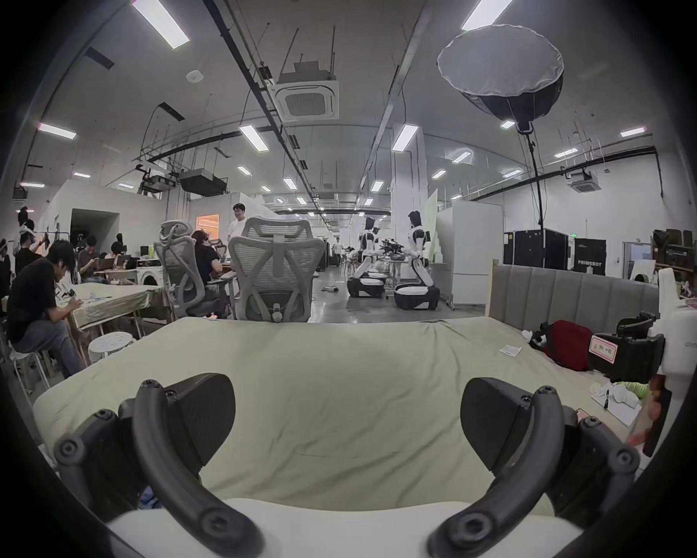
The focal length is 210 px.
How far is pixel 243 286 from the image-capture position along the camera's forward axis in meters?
1.054

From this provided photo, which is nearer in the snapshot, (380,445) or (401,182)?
(380,445)

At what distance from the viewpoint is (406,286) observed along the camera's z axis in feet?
10.639

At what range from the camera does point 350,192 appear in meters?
7.591

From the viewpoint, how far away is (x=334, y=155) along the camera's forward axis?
21.184 feet

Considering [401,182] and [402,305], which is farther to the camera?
[401,182]

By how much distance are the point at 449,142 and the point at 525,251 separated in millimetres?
4667

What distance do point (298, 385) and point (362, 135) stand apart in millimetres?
6987

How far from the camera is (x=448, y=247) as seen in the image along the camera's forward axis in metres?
3.208

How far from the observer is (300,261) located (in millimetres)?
1065

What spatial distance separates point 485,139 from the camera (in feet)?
15.196

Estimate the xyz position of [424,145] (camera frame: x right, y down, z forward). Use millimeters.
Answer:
(2355, -4171, 5293)

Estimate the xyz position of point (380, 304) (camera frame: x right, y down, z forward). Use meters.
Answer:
(0.519, 0.420, 3.381)

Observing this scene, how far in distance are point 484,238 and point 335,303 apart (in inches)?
107.78

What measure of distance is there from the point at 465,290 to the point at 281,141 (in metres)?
4.983

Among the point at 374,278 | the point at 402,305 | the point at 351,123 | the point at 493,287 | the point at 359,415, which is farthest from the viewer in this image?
the point at 351,123

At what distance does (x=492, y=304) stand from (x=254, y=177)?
8.087m

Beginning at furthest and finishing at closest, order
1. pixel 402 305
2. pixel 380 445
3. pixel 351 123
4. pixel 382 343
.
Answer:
pixel 351 123 → pixel 402 305 → pixel 382 343 → pixel 380 445

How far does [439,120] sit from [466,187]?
2.809m

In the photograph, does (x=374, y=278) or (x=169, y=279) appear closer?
(x=169, y=279)

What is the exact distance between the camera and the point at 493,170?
5.728 metres

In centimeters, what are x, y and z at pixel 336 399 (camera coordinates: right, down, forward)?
(-3.4, 31.8, 49.1)

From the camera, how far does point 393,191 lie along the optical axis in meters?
5.781
